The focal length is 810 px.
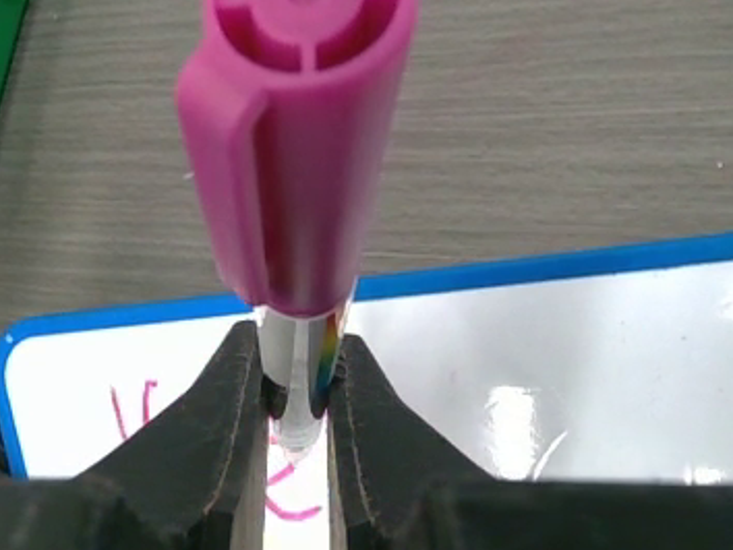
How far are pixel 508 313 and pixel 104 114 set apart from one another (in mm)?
328

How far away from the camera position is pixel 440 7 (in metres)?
0.390

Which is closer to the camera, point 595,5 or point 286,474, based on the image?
point 286,474

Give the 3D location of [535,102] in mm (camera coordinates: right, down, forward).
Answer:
(73, -75, 355)

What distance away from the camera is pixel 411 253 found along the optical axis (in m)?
0.352

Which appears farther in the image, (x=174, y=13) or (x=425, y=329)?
(x=174, y=13)

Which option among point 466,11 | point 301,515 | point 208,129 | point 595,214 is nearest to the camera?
point 208,129

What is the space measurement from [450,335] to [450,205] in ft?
0.538

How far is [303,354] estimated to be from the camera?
101 mm

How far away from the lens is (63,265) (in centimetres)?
41.9

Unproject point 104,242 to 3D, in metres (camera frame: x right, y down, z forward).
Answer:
(-0.137, -0.017, 0.415)

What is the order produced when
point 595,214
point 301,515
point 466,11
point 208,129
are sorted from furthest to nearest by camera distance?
point 466,11 > point 595,214 > point 301,515 > point 208,129

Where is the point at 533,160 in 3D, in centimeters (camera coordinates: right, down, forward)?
(7.0, -4.9, 34.7)

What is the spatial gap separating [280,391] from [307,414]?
0.53 inches

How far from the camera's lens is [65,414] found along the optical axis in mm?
236

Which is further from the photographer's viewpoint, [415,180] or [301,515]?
[415,180]

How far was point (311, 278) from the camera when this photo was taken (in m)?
0.073

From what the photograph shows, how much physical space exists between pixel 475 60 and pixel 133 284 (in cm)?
19.7

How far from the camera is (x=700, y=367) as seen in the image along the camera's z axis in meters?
0.178

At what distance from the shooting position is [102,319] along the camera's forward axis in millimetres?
228

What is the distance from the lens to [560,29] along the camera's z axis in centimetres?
36.3

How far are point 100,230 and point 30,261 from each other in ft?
0.154

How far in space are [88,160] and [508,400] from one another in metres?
0.323
